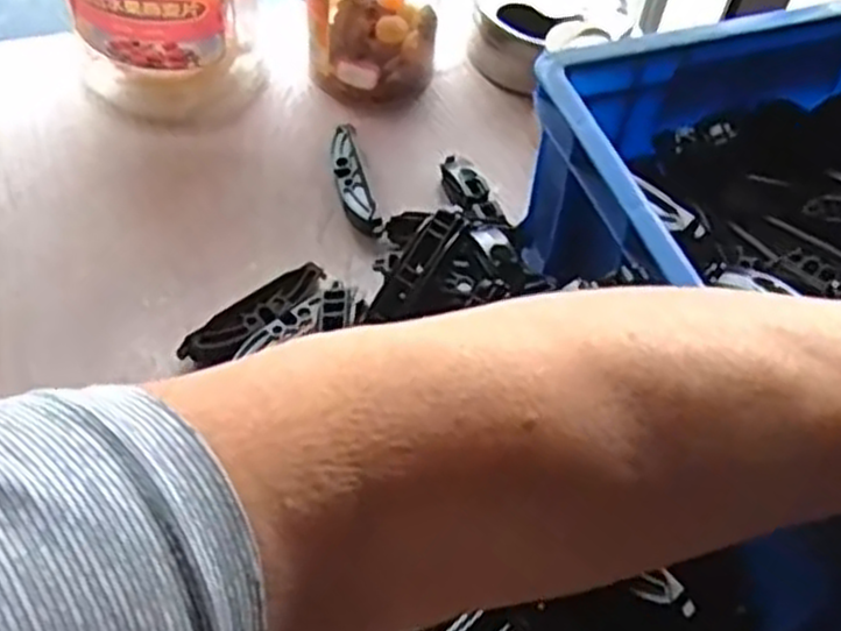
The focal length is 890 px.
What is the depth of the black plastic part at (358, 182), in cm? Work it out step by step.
Opposite edges: (337, 125), (372, 238)
Actual size ≈ 6.8 cm
Apparent size = sqrt((372 - 337)^2 + (238 - 125)^2) = 118 px
Distance from the camera = focal length * actual size / apparent size = 890 * 6.8 / 118 = 51.3 cm
